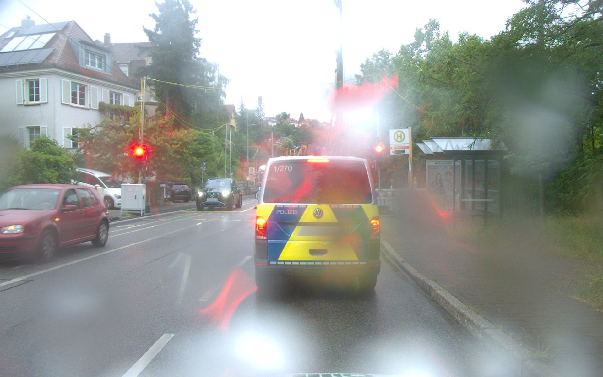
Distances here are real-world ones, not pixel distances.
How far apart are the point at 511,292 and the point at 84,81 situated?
117 ft

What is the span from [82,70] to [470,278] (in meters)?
34.5

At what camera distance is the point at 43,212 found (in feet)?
32.6

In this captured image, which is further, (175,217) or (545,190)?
(175,217)

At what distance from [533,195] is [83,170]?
22.2 metres

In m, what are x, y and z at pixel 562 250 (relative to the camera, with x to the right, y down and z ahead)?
(5.27, 1.28, 10.42)

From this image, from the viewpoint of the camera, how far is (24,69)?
33.9 metres

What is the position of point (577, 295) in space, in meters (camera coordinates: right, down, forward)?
(3.46, 1.34, 6.49)

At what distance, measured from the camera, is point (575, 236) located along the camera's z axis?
1117 cm

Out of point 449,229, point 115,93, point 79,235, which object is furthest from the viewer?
point 115,93

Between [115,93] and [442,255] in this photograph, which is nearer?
[442,255]

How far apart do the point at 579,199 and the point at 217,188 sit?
17.9 m

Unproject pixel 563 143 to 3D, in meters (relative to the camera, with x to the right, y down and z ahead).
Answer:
(9.49, -1.49, 18.73)

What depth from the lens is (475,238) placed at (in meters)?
12.5

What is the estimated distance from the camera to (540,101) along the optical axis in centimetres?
1322

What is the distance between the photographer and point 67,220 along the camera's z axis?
10.2 metres

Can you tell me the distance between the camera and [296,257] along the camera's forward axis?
6.95 metres

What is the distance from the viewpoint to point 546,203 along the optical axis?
19597mm

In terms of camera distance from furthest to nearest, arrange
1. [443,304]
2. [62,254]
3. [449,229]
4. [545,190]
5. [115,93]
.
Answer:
1. [115,93]
2. [545,190]
3. [449,229]
4. [62,254]
5. [443,304]

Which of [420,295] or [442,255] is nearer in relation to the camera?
[420,295]

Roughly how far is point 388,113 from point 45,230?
88.8ft

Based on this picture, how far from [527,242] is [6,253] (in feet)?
34.8

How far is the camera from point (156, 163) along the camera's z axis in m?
29.0
